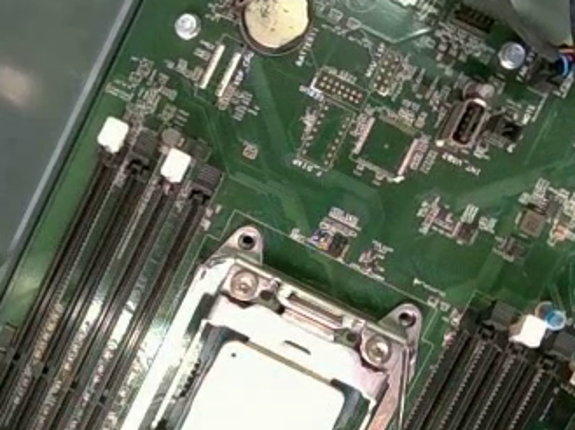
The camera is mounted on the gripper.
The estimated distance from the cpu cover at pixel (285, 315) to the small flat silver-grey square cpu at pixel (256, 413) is 32 millimetres.
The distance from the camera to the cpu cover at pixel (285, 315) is 215 millimetres.
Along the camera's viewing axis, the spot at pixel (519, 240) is 223 millimetres out.
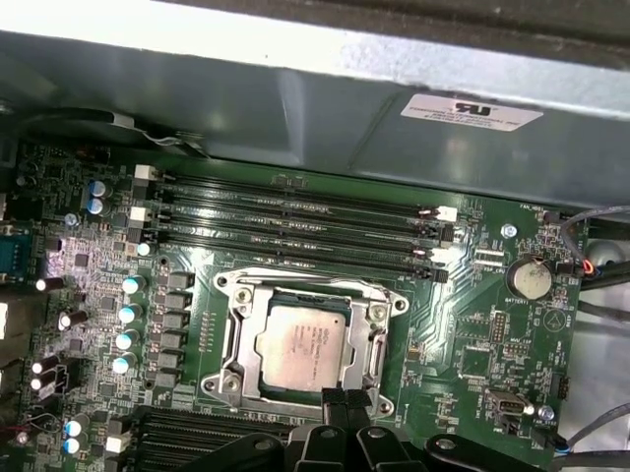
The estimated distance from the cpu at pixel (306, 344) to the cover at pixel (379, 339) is 38 millimetres.
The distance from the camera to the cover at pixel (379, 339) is 200 millimetres.
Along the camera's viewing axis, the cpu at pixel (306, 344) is 198 millimetres out.
